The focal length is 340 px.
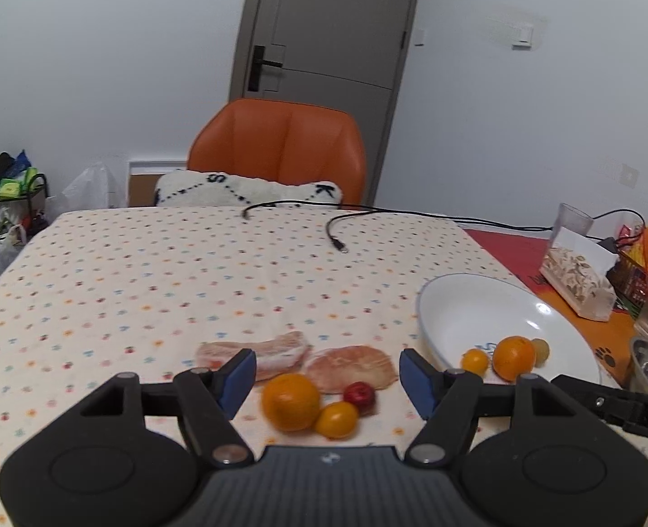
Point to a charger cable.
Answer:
[339,245]

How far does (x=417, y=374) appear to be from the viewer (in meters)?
0.119

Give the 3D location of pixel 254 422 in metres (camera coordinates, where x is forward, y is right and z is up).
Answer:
(0.202, -0.046, -0.105)

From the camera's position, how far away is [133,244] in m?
0.371

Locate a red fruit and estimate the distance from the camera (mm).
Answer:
(359, 394), 216 mm

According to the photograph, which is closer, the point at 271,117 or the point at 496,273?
the point at 496,273

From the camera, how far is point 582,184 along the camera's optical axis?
2.398ft

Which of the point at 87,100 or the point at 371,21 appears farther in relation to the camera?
the point at 371,21

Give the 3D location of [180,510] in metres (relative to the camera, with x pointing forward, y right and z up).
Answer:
(0.042, -0.025, -0.042)

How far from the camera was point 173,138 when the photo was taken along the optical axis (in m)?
1.466

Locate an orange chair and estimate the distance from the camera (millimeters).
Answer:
(279,154), 892 millimeters

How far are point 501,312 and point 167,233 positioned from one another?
42.5 cm

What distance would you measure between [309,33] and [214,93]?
0.550 meters

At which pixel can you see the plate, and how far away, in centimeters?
[469, 308], 33.9 centimeters

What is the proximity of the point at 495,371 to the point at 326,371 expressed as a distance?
15.8 cm

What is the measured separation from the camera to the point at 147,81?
127.8 centimetres

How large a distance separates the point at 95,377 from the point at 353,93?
1.742 m

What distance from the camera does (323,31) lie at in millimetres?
1393

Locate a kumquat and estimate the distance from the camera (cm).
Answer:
(336,419), 19.5 cm

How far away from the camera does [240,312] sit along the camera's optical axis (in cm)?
30.0

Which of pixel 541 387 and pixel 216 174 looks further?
pixel 216 174

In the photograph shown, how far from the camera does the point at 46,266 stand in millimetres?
295
